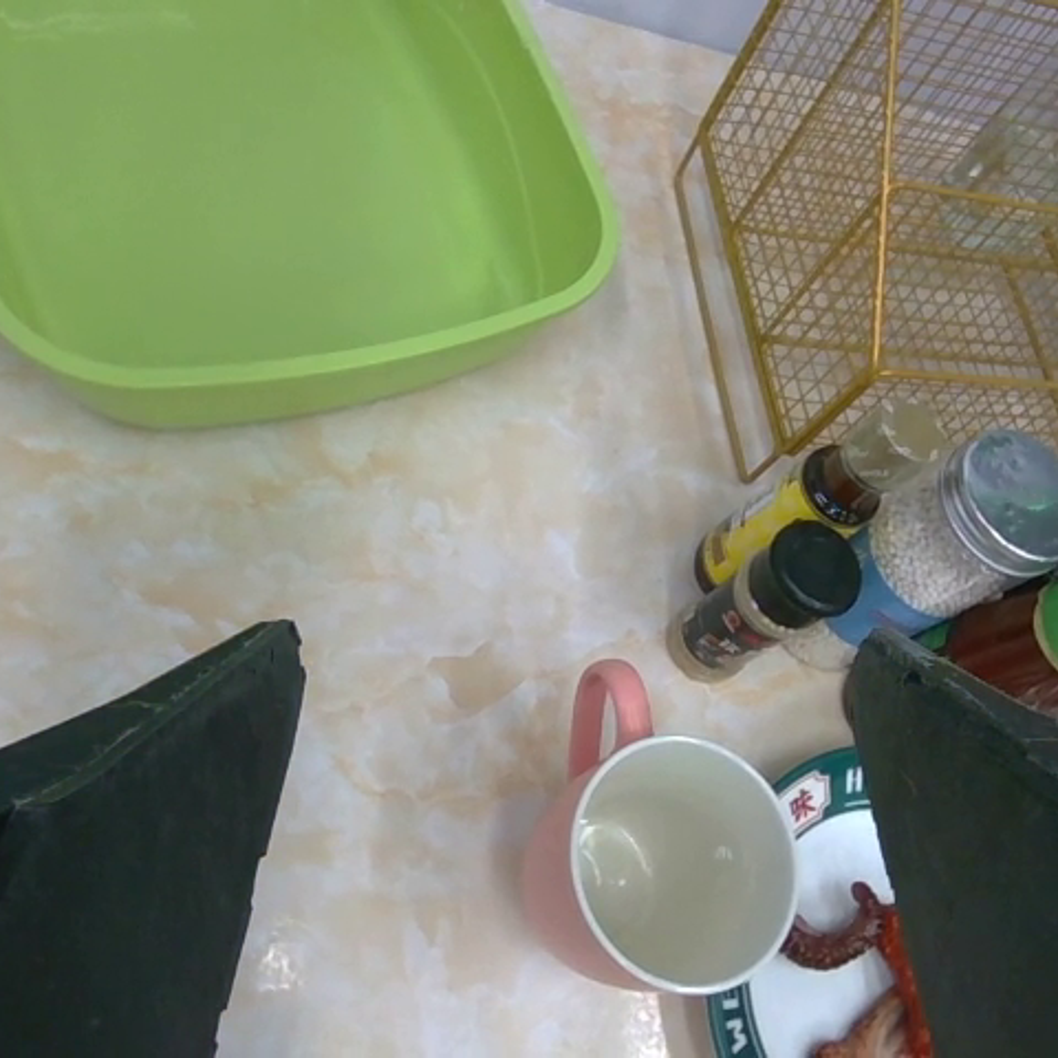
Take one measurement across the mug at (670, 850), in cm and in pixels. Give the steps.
Physical span ≈ 8.3 cm
Endpoints: (628, 988), (704, 742)
Apparent span = √((704 − 628)² + (988 − 742)²) = 257 px
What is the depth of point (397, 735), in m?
0.400
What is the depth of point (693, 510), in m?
0.494
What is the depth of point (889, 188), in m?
0.403
